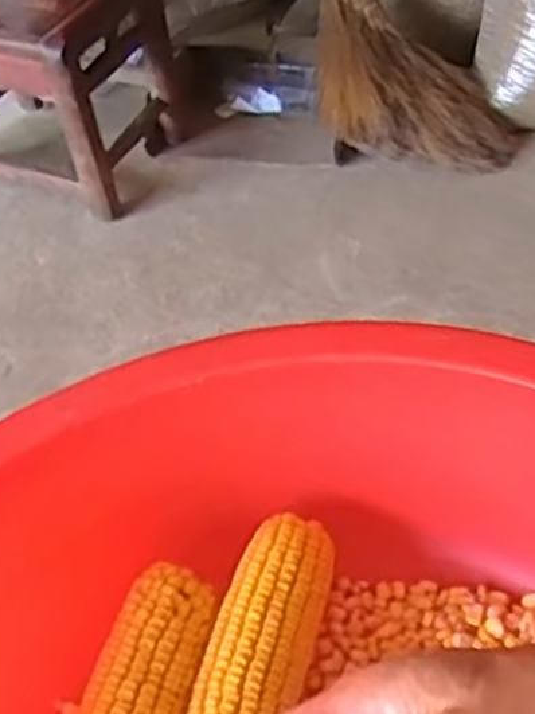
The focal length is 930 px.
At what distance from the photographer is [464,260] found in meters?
1.278

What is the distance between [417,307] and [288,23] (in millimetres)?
879

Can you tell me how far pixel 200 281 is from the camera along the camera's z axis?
4.272 feet

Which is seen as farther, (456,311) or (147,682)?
(456,311)

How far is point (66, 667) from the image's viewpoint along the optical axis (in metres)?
0.535

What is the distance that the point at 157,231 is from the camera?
1377mm

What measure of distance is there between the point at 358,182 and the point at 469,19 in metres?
0.410

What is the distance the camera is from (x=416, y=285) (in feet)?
4.128

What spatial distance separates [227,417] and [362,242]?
82.0 cm

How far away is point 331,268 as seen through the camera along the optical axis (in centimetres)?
128.0

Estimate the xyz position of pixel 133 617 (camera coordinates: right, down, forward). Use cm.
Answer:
(-6.8, 13.3, 49.9)

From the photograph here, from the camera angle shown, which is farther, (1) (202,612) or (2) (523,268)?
(2) (523,268)

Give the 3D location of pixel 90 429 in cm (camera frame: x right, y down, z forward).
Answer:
(-9.2, 3.7, 50.1)

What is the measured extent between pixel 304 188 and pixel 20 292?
44.8 centimetres

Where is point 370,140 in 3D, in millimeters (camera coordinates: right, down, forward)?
(156, -329, 1377)

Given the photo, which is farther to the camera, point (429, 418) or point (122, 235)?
point (122, 235)

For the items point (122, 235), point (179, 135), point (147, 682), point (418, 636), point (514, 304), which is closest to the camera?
point (147, 682)

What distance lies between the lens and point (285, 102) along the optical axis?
1559 millimetres

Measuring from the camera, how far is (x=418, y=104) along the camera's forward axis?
1389mm

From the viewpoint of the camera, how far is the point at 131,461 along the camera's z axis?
0.522m

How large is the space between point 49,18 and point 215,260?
16.95 inches

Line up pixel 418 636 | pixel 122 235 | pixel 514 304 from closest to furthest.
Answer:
pixel 418 636, pixel 514 304, pixel 122 235

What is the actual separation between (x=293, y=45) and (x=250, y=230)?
397 mm
